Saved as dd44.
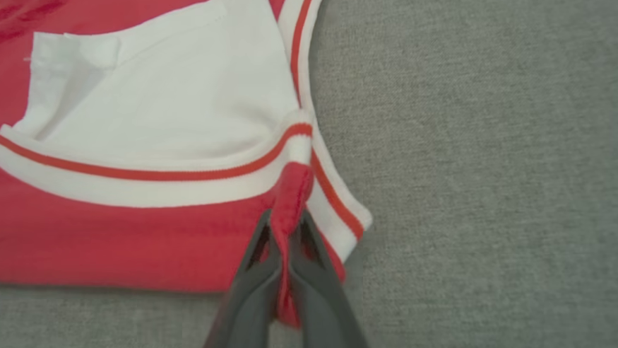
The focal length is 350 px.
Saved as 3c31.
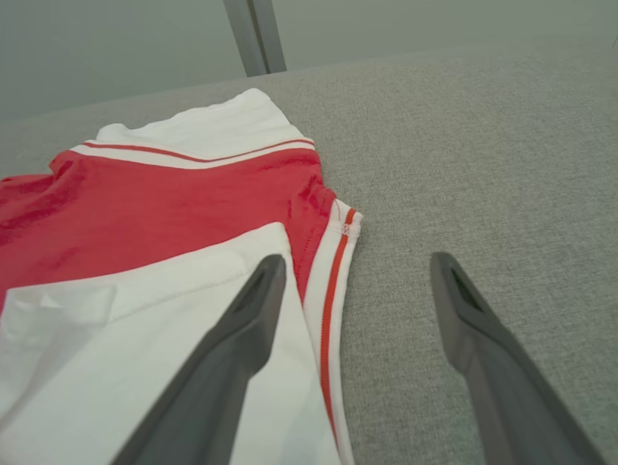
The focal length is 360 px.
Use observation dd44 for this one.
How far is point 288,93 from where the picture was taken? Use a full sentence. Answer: Point 288,93 is at a depth of 14 cm.
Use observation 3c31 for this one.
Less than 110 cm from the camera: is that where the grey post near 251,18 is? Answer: yes
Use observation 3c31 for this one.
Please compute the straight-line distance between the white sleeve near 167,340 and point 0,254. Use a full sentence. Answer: The segment joining the white sleeve near 167,340 and point 0,254 has a length of 13 cm.
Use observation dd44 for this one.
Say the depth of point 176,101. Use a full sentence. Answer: As far as I can tell, point 176,101 is 15 cm from the camera.
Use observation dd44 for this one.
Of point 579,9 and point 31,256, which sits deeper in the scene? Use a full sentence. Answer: As for point 579,9 and point 31,256, the farther away is point 579,9.
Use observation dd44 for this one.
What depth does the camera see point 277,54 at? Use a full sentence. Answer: Relative to the camera, point 277,54 sits at a depth of 15 cm.
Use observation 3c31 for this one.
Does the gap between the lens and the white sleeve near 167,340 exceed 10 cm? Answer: yes
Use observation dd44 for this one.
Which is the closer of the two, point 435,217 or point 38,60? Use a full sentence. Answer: Comparing point 435,217 and point 38,60, the smaller distance from the camera belongs to point 435,217.
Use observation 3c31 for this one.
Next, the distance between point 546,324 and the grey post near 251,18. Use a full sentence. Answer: The distance of point 546,324 from the grey post near 251,18 is about 66 cm.
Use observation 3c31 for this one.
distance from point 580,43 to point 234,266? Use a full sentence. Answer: The real-world distance between point 580,43 and point 234,266 is approximately 39 cm.
